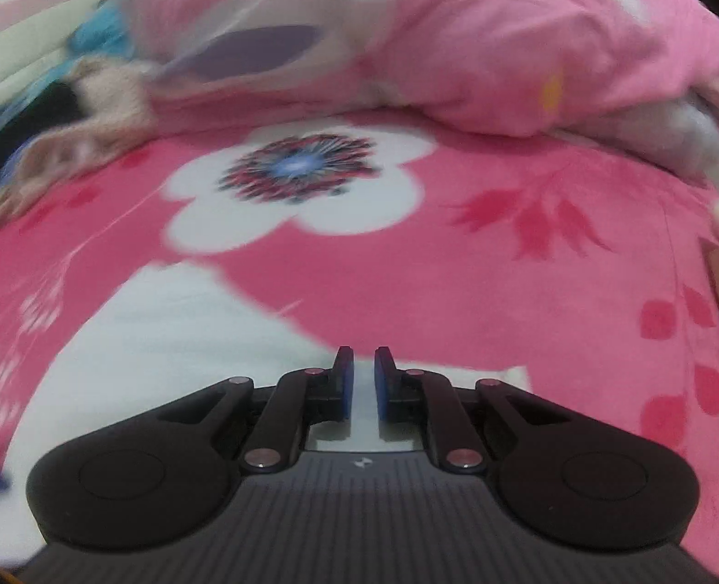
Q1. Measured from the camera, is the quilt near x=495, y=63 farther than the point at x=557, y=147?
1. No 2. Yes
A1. 1

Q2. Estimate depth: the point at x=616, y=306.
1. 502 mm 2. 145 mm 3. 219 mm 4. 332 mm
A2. 3

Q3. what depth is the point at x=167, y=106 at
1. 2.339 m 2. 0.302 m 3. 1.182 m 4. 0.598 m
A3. 2

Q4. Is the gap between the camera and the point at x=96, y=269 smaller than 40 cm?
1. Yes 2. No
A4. 1

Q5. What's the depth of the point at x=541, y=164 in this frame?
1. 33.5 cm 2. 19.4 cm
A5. 1

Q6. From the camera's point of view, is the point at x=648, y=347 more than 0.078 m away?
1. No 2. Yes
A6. 2

